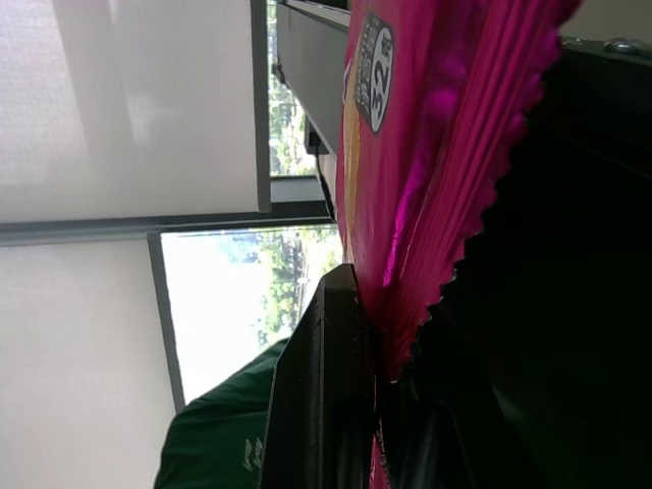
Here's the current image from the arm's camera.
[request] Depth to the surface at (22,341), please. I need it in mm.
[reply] 889 mm
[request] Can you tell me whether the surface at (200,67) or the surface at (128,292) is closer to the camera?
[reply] the surface at (200,67)
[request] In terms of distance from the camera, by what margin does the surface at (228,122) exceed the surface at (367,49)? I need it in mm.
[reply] 743 mm
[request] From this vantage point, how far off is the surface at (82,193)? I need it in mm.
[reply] 804 mm
